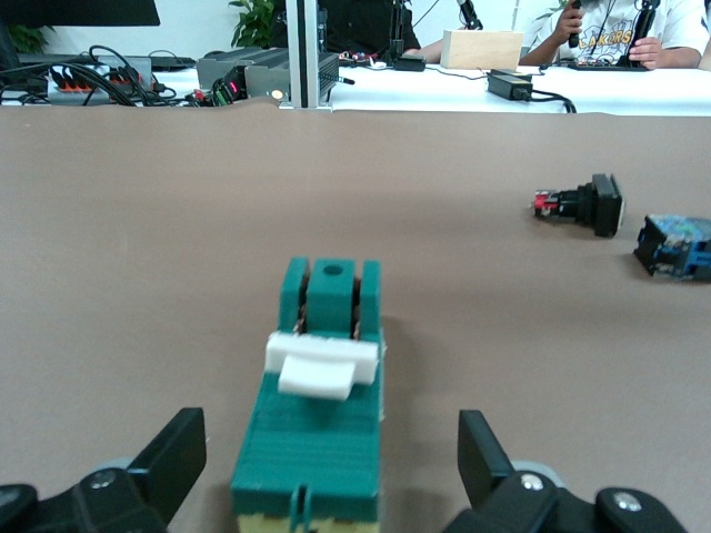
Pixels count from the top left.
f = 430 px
### Which is further off, the point at (x=203, y=157) or the point at (x=49, y=348)?
the point at (x=203, y=157)

### Please compute the straight-line distance between the point at (x=69, y=355) and the point at (x=49, y=348).
~0.014 m

### Tell me the distance from the camera to the point at (x=548, y=451).
~0.165 m

### Now determine: the point at (x=592, y=508) or the point at (x=69, y=355), which is farther from the camera?
the point at (x=69, y=355)

### How far does the camera sit from the point at (x=298, y=244)?
~0.300 m

### Find the distance between the point at (x=392, y=404) and the camera.
~0.183 m

### What is the true 3D distance from the point at (x=298, y=244) to the point at (x=548, y=451)?
~0.198 m

